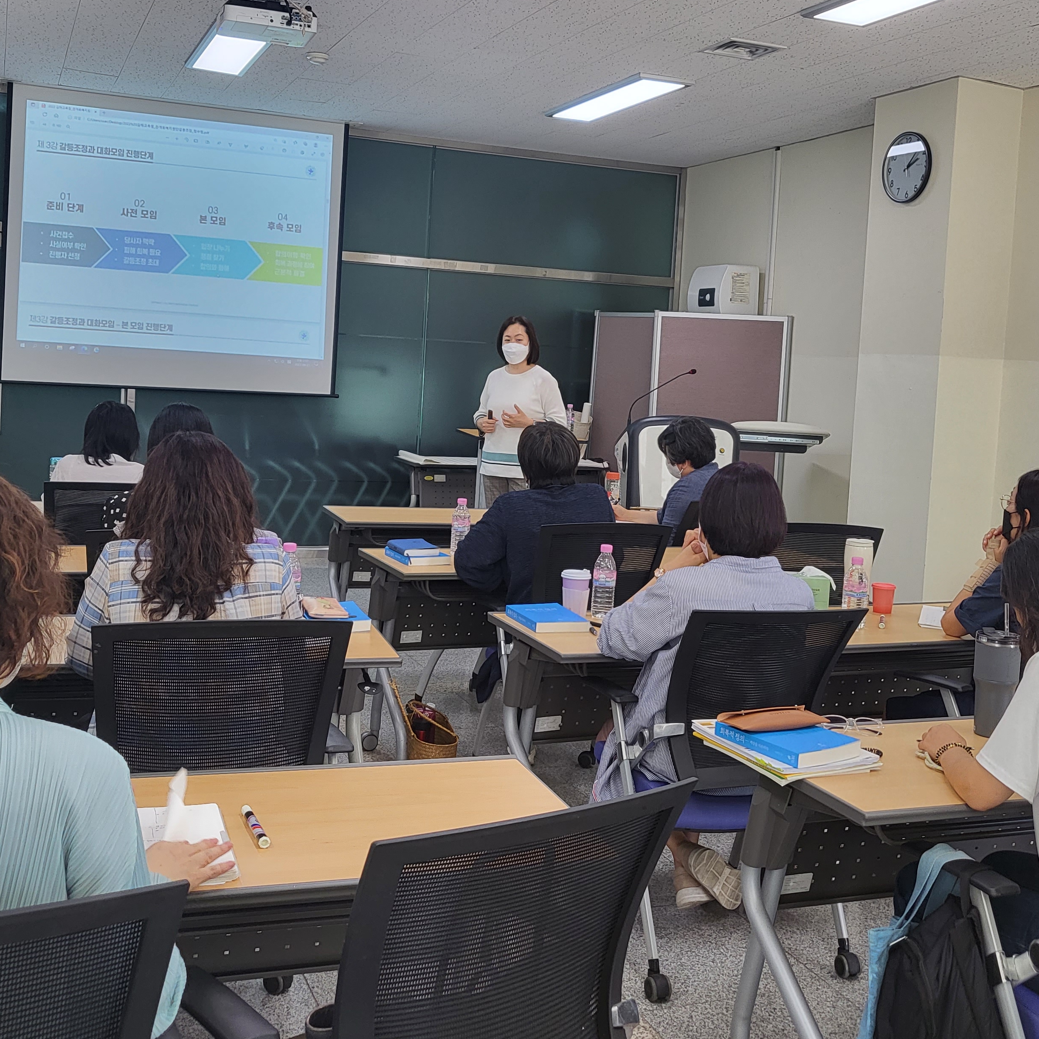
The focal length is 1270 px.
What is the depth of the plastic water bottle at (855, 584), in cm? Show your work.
Opposite edges: (859, 555), (854, 607)
True size ≈ 15.4 cm
Apparent size = sqrt((859 - 854)^2 + (607 - 555)^2) = 52 px
Distance = focal length * true size / apparent size = 1270 * 15.4 / 52 = 376.1 cm
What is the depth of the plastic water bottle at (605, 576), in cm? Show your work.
Opposite edges: (607, 543), (601, 616)
True size ≈ 21.1 cm
Apparent size = sqrt((607 - 601)^2 + (616 - 543)^2) = 73 px
Distance = focal length * true size / apparent size = 1270 * 21.1 / 73 = 367.1 cm
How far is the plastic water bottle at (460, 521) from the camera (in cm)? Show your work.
Opposite edges: (460, 497), (456, 551)
True size ≈ 19.7 cm
Apparent size = sqrt((460 - 456)^2 + (551 - 497)^2) = 54 px
Distance = focal length * true size / apparent size = 1270 * 19.7 / 54 = 463.3 cm
